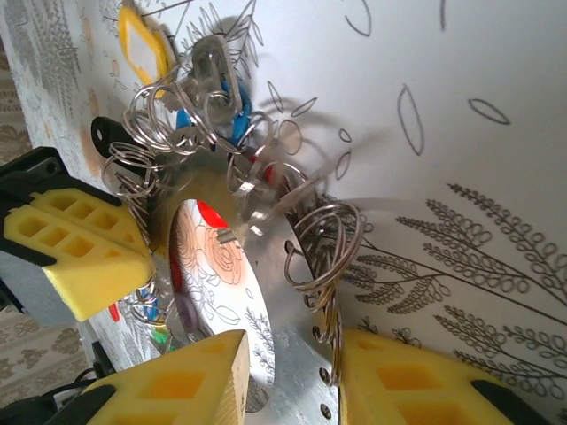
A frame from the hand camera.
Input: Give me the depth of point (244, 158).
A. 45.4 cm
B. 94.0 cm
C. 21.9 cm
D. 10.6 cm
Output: D. 10.6 cm
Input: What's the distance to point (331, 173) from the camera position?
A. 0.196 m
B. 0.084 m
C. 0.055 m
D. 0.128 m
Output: B. 0.084 m
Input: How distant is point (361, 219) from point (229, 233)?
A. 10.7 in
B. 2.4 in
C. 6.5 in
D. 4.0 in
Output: B. 2.4 in
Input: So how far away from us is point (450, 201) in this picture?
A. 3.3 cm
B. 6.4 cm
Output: B. 6.4 cm
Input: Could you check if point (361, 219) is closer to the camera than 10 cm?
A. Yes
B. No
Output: A. Yes
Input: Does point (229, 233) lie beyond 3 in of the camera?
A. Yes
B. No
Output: A. Yes
